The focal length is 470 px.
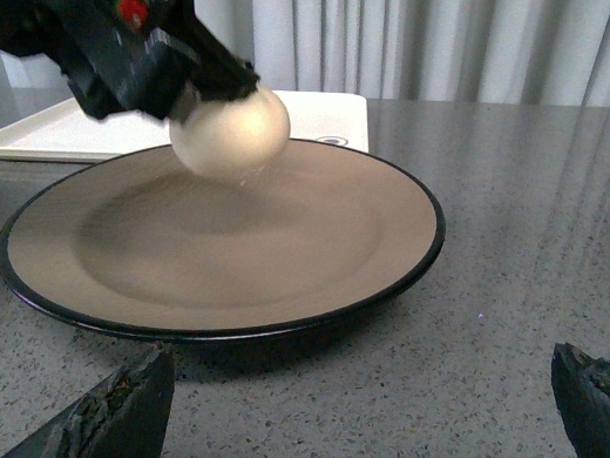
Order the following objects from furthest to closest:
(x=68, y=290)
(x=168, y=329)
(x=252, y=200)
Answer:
(x=252, y=200), (x=68, y=290), (x=168, y=329)

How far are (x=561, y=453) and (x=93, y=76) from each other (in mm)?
237

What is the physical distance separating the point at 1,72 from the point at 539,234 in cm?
81.6

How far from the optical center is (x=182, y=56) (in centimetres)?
17.3

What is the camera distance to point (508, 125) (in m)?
0.59

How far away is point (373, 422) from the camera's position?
0.18 metres

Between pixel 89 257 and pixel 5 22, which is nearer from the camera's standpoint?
pixel 5 22

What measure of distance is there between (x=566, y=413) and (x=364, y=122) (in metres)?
0.48

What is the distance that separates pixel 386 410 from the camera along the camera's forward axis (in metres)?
0.19

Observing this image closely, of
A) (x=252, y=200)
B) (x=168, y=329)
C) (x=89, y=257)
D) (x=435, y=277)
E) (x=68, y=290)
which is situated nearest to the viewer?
(x=168, y=329)

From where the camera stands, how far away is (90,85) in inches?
7.67

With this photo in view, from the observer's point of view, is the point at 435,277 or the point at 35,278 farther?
the point at 435,277

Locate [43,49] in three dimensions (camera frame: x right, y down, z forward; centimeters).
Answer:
(-10.9, -7.5, 20.1)

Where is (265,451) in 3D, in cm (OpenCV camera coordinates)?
(-1.5, 8.4, 17.3)

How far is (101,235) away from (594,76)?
2.296 feet

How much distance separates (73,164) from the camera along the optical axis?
1.464ft

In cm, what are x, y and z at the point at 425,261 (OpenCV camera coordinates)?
(5.3, 1.4, 20.5)

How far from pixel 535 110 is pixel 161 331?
654 millimetres

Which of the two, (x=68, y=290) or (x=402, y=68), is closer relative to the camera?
(x=68, y=290)

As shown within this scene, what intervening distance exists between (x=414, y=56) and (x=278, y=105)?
1.608ft

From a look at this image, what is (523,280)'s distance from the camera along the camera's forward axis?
0.914ft

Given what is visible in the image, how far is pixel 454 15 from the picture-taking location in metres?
0.64

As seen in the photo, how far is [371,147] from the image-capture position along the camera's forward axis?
503 millimetres
